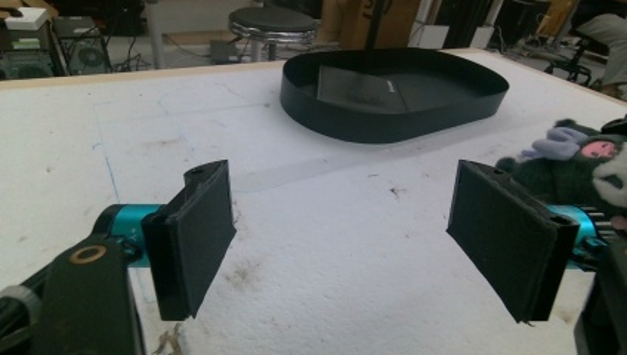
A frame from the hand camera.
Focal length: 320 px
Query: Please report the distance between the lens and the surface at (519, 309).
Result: About 7.6 centimetres.
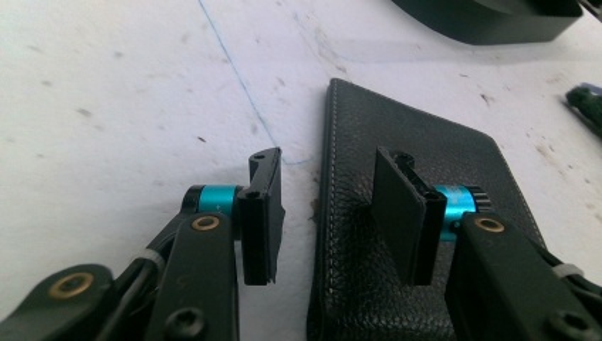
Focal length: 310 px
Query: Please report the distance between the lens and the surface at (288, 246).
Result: About 10.7 centimetres.
